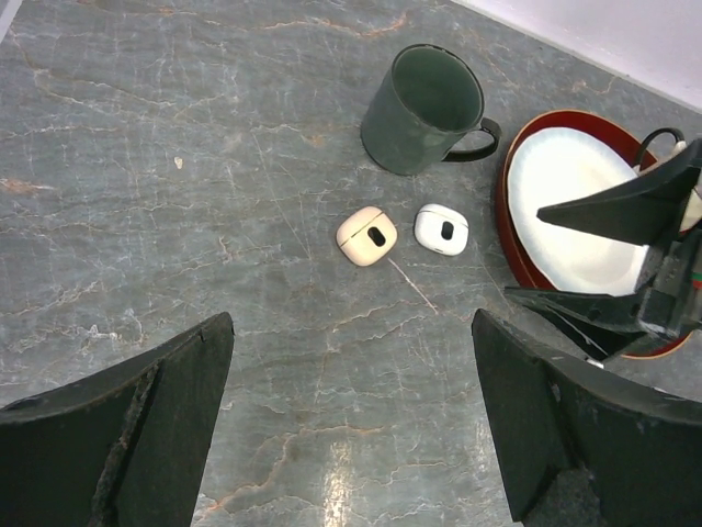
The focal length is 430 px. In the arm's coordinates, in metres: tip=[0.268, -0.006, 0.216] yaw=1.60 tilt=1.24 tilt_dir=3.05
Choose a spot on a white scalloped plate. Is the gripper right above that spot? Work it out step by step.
White scalloped plate: at (562, 165)
Going straight down, the gripper lands at: (267, 374)
Offset right in the picture ≈ 0.306 m
Offset up in the picture ≈ 0.234 m
Picture right, in the arm's axes = (cos(yaw), sin(yaw)) = (cos(1.60), sin(1.60)) = (-0.029, 1.000)
Picture up, in the arm's axes = (-sin(yaw), cos(yaw)) = (-1.000, -0.029)
Move = offset right × picture right + offset up × picture up = 0.306 × (-0.029, 1.000) + 0.234 × (-1.000, -0.029) = (-0.243, 0.299) m
Goal = tip + move = (0.268, -0.006) + (-0.243, 0.299) = (0.025, 0.293) m
Length of the move = √((-0.243)² + 0.299²) = 0.385 m
Lined up (within 0.02 m)? 0.385 ≥ 0.02, so no
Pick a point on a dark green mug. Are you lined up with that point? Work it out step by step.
Dark green mug: at (428, 103)
Going straight down, the gripper lands at: (267, 374)
Offset right in the picture ≈ 0.136 m
Offset up in the picture ≈ 0.264 m
Picture right, in the arm's axes = (cos(yaw), sin(yaw)) = (cos(1.60), sin(1.60)) = (-0.029, 1.000)
Picture up, in the arm's axes = (-sin(yaw), cos(yaw)) = (-1.000, -0.029)
Move = offset right × picture right + offset up × picture up = 0.136 × (-0.029, 1.000) + 0.264 × (-1.000, -0.029) = (-0.268, 0.128) m
Goal = tip + move = (0.268, -0.006) + (-0.268, 0.128) = (0.000, 0.122) m
Length of the move = √((-0.268)² + 0.128²) = 0.297 m
Lined up (within 0.02 m)? 0.297 ≥ 0.02, so no
